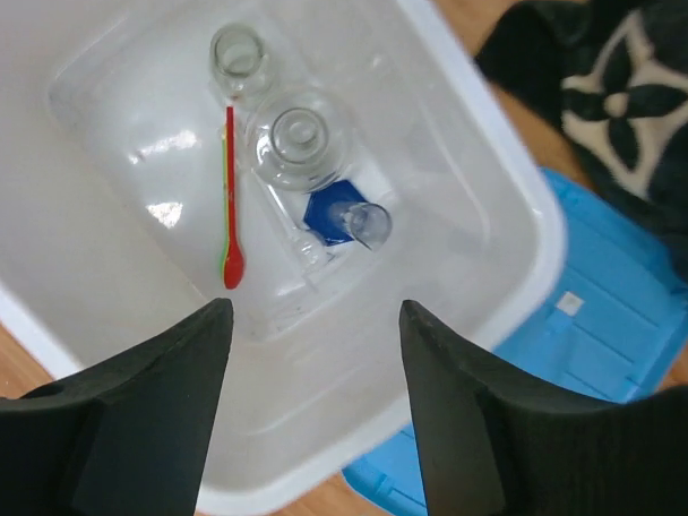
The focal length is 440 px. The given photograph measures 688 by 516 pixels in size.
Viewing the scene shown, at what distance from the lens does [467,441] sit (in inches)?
3.01

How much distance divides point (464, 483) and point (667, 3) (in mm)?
372

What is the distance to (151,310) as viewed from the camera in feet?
0.943

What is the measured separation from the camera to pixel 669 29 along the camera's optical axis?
0.971ft

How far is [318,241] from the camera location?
37.7 centimetres

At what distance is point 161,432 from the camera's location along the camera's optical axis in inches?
3.42

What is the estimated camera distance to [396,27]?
0.669 feet

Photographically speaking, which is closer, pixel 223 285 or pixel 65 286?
pixel 65 286

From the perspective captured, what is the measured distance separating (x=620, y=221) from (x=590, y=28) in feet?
0.555

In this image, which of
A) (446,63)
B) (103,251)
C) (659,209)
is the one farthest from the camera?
(659,209)

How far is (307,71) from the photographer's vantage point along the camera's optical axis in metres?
0.356

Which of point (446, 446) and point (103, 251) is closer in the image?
point (446, 446)

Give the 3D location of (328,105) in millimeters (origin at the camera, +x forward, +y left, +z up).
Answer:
(325, 11, 113)

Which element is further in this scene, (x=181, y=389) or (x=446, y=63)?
(x=446, y=63)

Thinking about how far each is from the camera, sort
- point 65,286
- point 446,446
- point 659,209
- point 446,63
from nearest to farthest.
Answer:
point 446,446 → point 446,63 → point 65,286 → point 659,209

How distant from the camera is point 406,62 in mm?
218

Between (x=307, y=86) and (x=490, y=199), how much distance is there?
19.6cm

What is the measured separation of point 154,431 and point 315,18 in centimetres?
27.2

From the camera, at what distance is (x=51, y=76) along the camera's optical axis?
0.331m

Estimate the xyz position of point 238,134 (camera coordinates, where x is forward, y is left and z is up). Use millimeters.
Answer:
(356, 86, 101)

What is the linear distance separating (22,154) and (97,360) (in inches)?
6.04

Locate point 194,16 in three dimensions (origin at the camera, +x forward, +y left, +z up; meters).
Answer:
(0.338, 0.118, 0.190)
